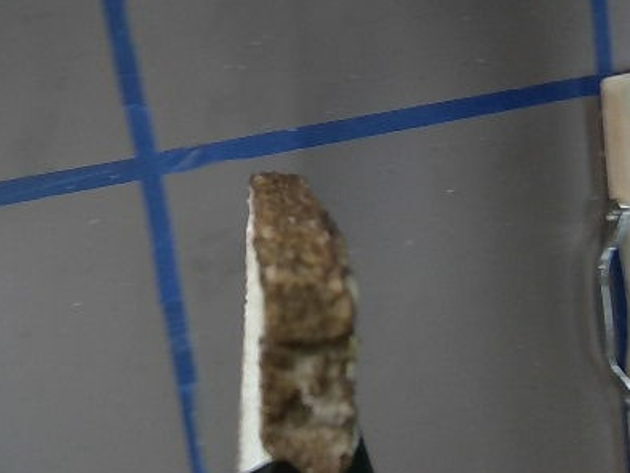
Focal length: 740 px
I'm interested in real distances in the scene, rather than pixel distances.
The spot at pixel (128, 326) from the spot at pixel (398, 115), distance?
About 15.7cm.
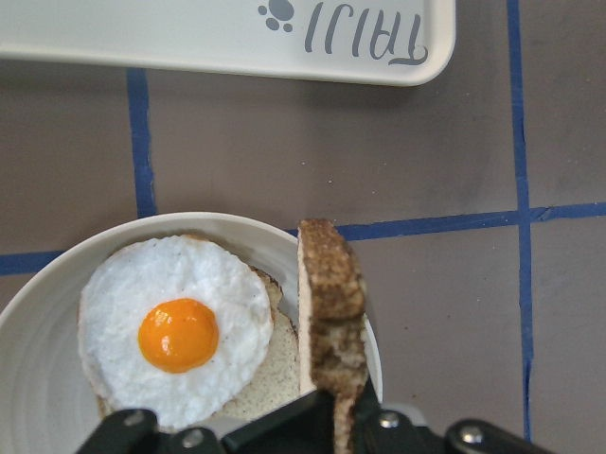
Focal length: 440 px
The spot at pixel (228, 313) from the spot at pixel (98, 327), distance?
About 5.8cm.
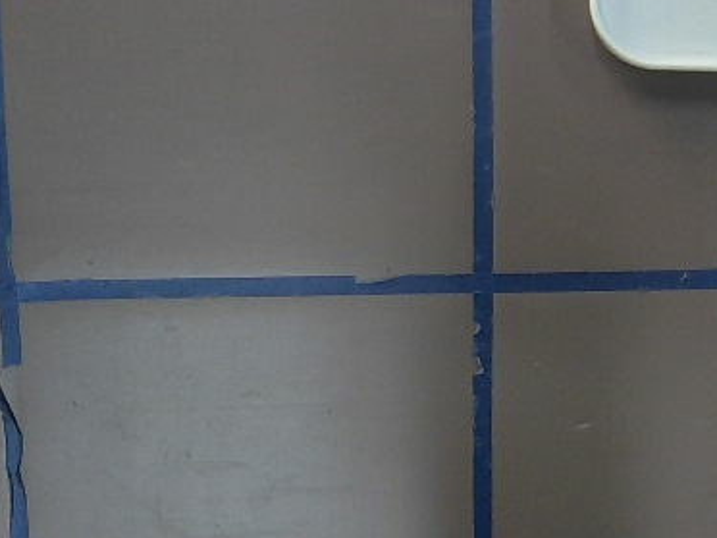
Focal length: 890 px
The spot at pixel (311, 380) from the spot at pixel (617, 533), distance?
About 17.6cm.
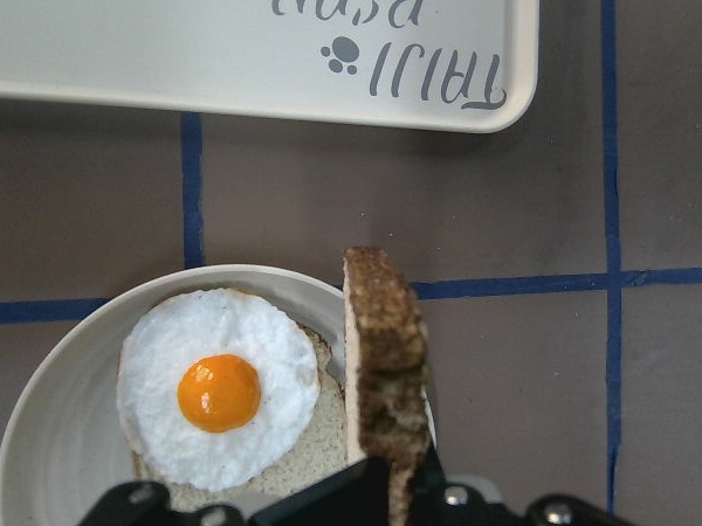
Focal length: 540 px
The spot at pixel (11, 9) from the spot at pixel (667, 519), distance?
About 46.2cm.
